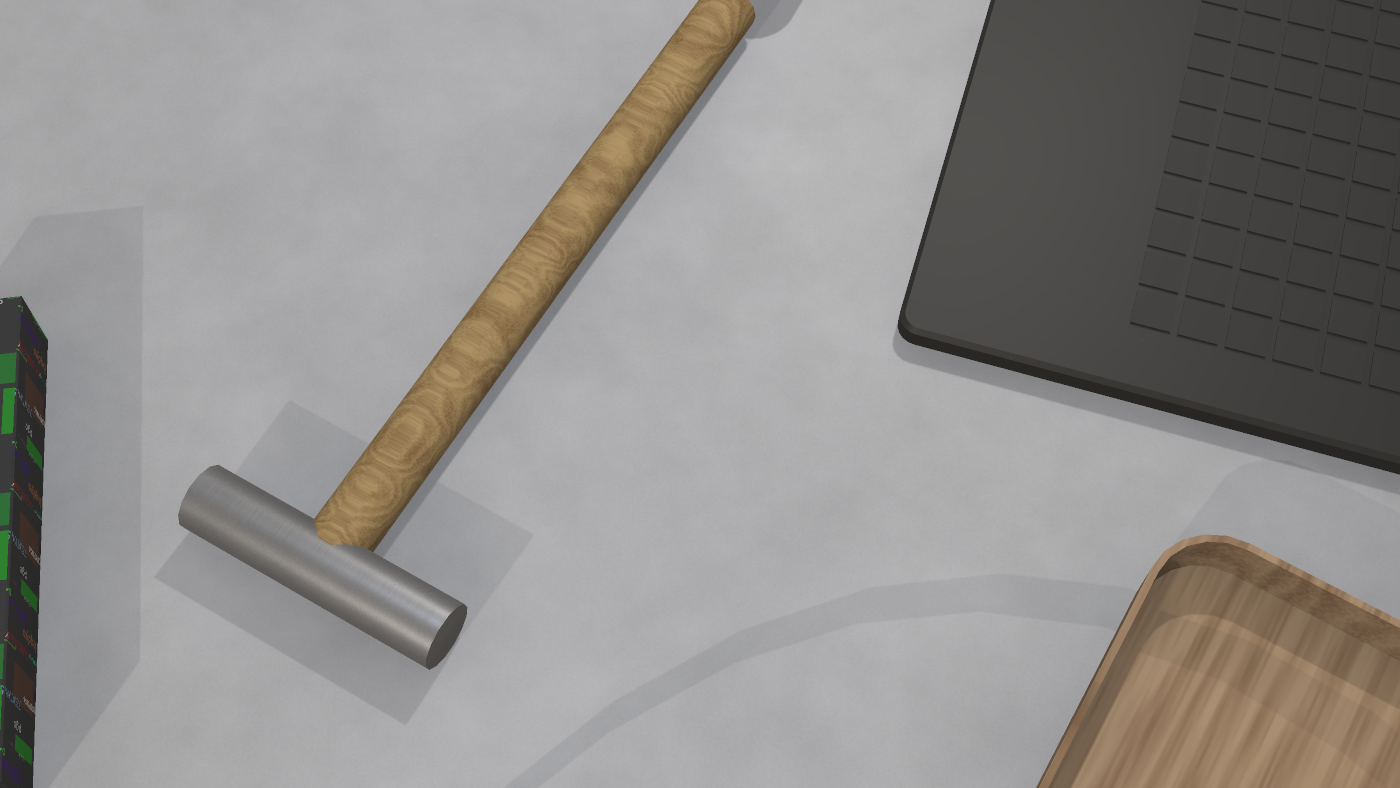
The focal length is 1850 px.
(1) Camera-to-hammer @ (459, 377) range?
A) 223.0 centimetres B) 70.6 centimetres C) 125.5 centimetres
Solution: B
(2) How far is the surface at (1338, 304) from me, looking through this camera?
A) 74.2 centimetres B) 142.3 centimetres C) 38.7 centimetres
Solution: A
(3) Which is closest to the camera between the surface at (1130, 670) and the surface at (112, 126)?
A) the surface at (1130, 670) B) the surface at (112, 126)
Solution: A
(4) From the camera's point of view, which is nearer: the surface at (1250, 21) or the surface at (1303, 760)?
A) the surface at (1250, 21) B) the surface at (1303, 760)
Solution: B
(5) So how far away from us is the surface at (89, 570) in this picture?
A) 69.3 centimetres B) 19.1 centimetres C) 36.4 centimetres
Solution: A
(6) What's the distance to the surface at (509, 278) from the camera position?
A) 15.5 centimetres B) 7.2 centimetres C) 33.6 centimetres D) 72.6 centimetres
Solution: D
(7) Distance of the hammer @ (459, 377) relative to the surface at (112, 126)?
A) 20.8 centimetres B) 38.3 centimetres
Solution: A
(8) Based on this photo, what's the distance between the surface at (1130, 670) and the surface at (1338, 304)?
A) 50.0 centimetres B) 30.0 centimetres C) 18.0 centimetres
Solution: C
